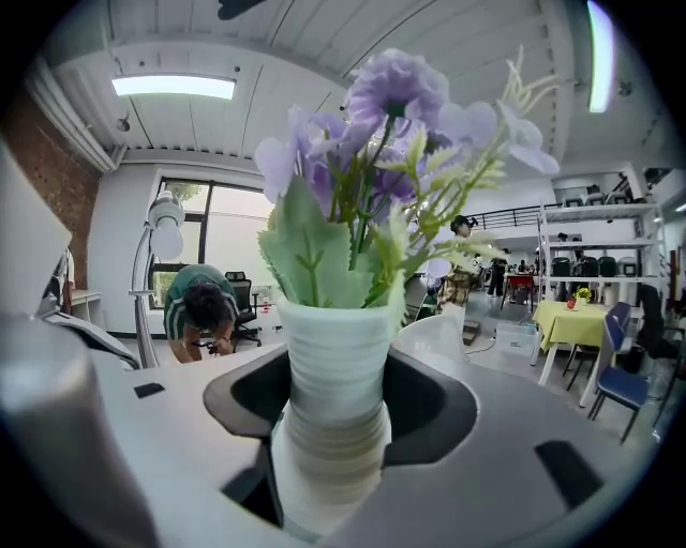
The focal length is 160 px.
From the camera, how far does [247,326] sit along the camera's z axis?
79.62 inches

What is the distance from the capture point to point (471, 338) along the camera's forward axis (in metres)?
1.920

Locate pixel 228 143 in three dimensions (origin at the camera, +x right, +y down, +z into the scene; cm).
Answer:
(-157.5, -175.6, 161.2)

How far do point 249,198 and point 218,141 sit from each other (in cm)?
105.5

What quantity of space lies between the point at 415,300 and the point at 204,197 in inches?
168.50

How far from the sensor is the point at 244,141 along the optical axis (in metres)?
1.648

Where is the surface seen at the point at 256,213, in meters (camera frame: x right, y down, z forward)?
(-1.491, -0.994, 2.528)

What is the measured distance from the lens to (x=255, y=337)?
197.2 centimetres

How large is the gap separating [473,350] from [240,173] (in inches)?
169.01

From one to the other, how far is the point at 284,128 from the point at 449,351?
262.9 centimetres

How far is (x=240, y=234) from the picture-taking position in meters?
2.395

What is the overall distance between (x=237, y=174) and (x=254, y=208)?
62.3cm

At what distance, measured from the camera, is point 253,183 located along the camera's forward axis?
7.600 feet

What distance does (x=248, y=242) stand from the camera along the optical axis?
2.475 meters

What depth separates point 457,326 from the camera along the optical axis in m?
0.733

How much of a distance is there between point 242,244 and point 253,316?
1.234 meters

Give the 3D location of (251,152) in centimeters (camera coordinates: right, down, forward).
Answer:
(-135.4, -175.4, 189.2)

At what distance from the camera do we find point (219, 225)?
86.00 inches
